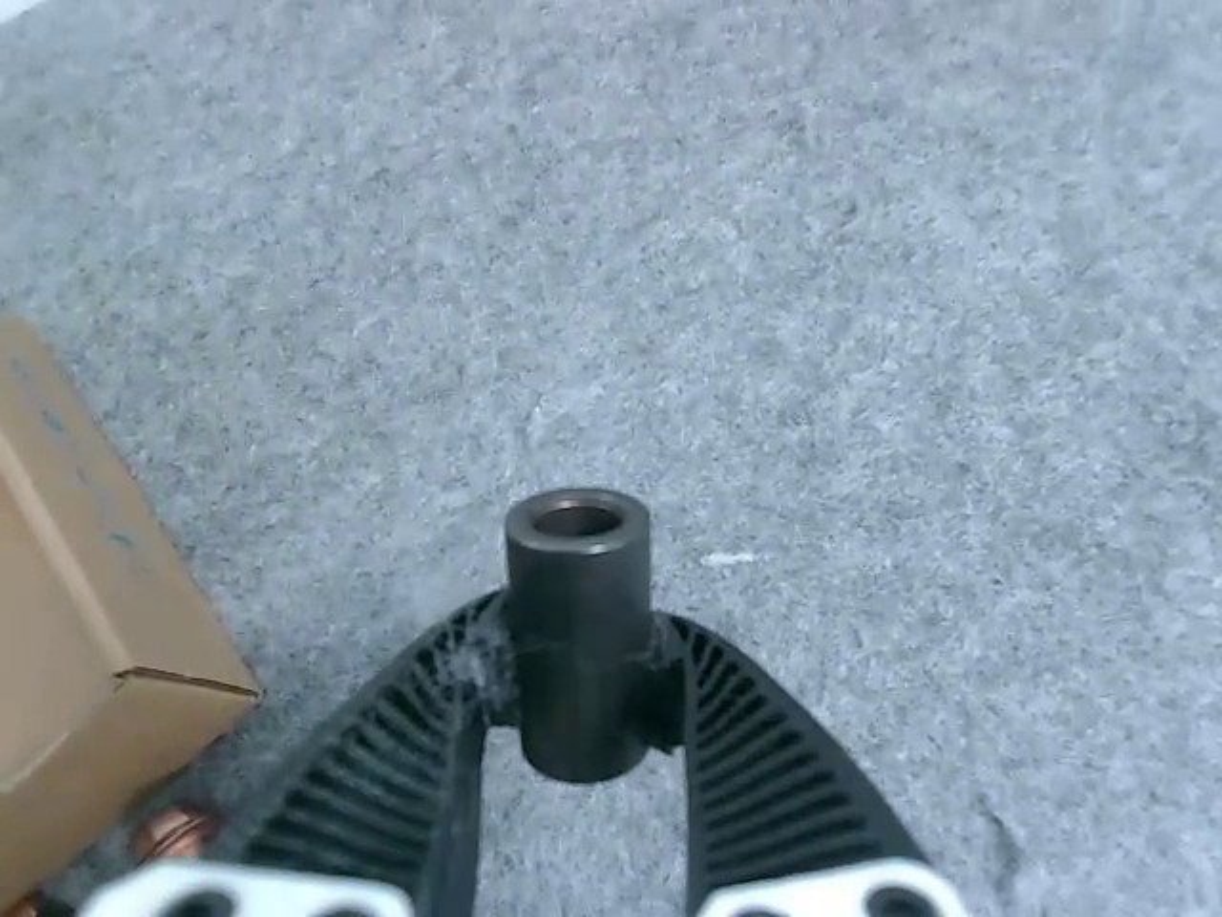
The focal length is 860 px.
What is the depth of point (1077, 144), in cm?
24.7
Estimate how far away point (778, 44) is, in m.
0.276
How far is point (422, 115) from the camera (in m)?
0.287
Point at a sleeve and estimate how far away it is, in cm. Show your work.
Location: (575, 612)
Edges: (567, 490), (605, 778)
Span in the image = √((605 - 567)² + (778 - 490)²) = 290 px
Real span ≈ 3.9 cm
Distance = focal length · real span / span in the image = 860 · 3.9 / 290 = 11.6 cm
